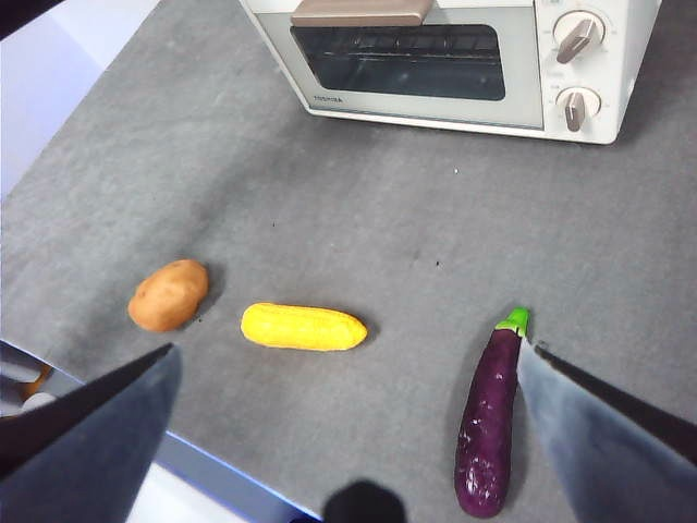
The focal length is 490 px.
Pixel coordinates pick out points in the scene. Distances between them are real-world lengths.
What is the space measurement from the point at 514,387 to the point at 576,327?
8.0 centimetres

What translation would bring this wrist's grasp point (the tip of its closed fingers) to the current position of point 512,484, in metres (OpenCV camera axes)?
(0.119, 0.144, 0.259)

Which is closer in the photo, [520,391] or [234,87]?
[520,391]

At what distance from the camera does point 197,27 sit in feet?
2.880

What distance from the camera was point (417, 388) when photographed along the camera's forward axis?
0.441 m

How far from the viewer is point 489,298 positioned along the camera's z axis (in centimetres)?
45.6

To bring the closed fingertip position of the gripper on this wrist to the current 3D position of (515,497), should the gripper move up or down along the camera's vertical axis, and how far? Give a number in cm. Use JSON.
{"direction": "down", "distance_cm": 15.2}

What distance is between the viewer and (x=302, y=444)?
45.4 cm

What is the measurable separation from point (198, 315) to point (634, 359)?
17.30 inches

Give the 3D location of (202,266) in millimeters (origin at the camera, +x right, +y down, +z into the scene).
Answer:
(-179, 7, 565)

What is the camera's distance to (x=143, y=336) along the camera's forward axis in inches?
22.90

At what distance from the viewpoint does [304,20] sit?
0.445 m

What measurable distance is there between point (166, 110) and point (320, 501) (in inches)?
25.14

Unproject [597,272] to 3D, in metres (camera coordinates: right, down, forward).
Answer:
(0.210, 0.011, 0.432)

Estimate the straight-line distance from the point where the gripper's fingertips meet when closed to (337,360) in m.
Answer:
0.365

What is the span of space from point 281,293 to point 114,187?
371 millimetres

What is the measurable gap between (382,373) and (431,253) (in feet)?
0.429

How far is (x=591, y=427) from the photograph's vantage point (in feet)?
0.332

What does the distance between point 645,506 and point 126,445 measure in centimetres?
9.9

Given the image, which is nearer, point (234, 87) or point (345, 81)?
point (345, 81)

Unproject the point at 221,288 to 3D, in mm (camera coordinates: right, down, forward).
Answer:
(-159, 33, 575)

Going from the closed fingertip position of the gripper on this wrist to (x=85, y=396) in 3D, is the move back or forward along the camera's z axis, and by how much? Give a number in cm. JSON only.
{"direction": "back", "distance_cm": 2.8}

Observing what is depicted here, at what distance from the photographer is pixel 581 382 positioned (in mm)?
107

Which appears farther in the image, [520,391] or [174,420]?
[174,420]

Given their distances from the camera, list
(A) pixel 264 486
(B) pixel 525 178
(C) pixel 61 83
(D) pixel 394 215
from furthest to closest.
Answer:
(C) pixel 61 83 → (D) pixel 394 215 → (B) pixel 525 178 → (A) pixel 264 486

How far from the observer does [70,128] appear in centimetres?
86.4

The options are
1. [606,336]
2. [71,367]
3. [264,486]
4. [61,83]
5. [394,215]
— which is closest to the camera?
[606,336]
